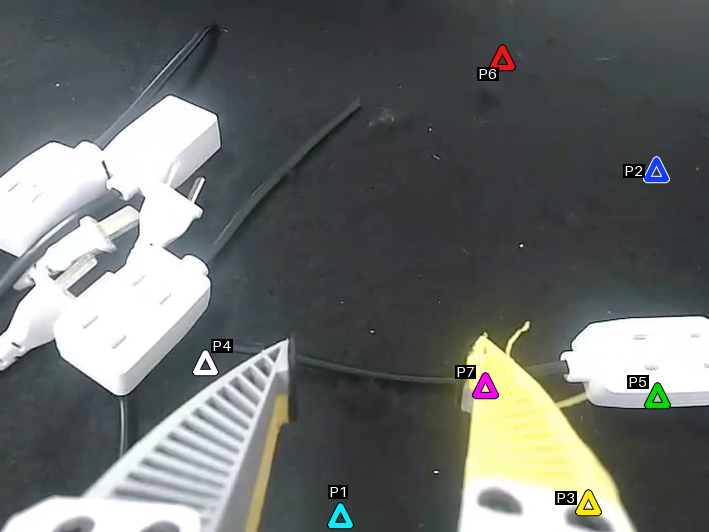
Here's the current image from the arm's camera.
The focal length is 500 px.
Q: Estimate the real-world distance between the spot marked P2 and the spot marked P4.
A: Approx. 24.5 centimeters.
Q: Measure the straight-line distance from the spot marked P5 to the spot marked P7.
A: Approx. 10.6 centimeters.
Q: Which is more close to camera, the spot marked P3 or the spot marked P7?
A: The spot marked P3.
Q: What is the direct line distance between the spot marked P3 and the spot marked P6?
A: Approx. 29.3 centimeters.
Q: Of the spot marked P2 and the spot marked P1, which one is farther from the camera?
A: The spot marked P2.
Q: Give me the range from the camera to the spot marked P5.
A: Approx. 17.6 centimeters.
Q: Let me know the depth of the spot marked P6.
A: Approx. 31.0 centimeters.
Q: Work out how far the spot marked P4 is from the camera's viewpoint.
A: Approx. 18.9 centimeters.
